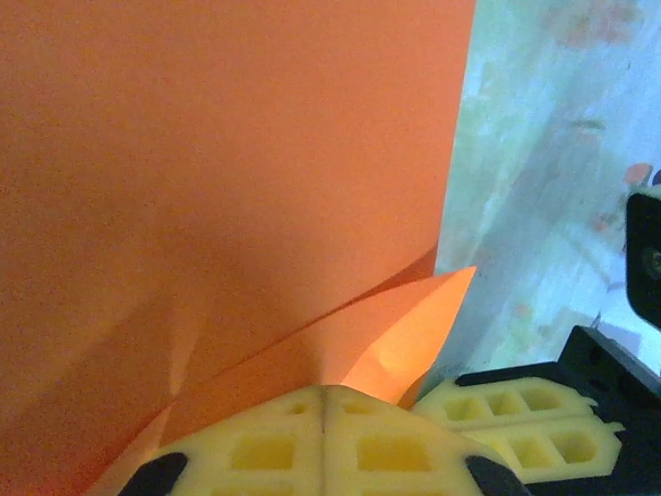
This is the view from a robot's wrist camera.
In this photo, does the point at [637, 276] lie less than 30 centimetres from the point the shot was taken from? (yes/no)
yes
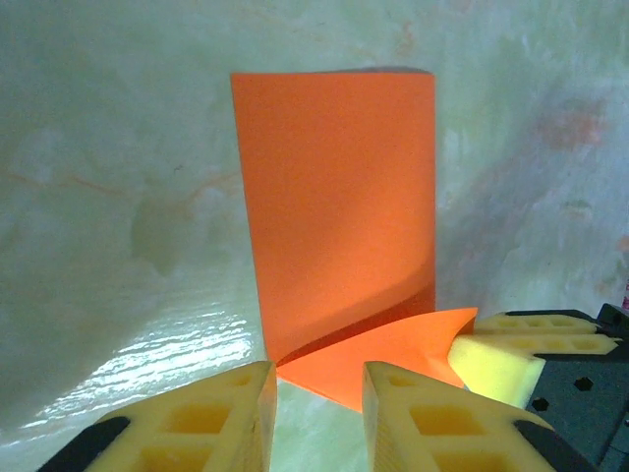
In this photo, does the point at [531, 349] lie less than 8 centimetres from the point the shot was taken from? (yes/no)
no
